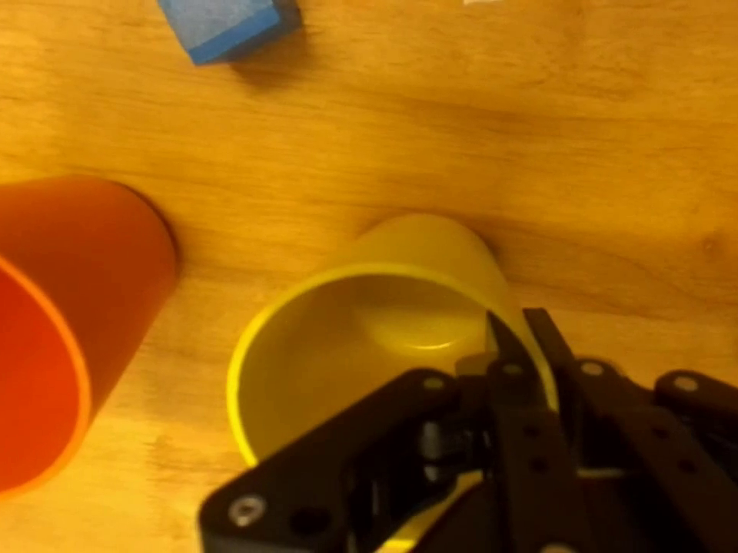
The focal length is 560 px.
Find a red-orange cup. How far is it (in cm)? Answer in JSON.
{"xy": [47, 252], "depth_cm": 13.2}
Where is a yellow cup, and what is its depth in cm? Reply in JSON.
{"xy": [382, 317], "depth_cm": 21.2}
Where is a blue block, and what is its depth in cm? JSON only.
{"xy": [221, 28], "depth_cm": 15.1}
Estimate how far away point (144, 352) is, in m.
0.224
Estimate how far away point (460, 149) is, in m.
0.193
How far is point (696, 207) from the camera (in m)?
0.201
